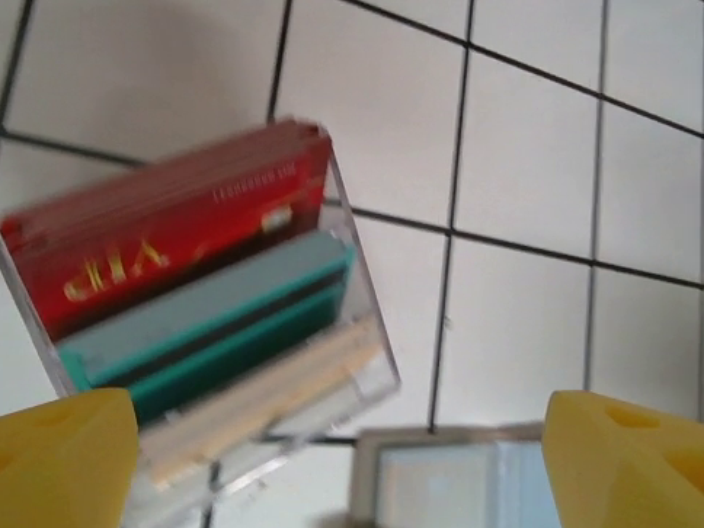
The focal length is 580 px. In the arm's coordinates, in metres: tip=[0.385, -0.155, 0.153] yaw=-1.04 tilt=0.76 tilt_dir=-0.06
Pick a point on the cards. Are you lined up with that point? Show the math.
Cards: at (182, 291)
Where the gripper would land if lowered vertically: (201, 360)
Offset right in the picture ~ -0.008 m
Offset up in the picture ~ 0.020 m
Picture right, in the arm's axes = (cos(yaw), sin(yaw)) = (cos(-1.04), sin(-1.04)) = (0.506, -0.862)
Picture up, in the arm's axes = (-sin(yaw), cos(yaw)) = (0.862, 0.506)
Move = offset right * picture right + offset up * picture up = -0.008 * (0.506, -0.862) + 0.020 * (0.862, 0.506) = (0.013, 0.017) m
New position = tip + move = (0.385, -0.155) + (0.013, 0.017) = (0.398, -0.138) m
Length of the move = sqrt(0.013**2 + 0.017**2) = 0.021 m
Lined up (within 0.02 m)? 0.021 >= 0.02, so no
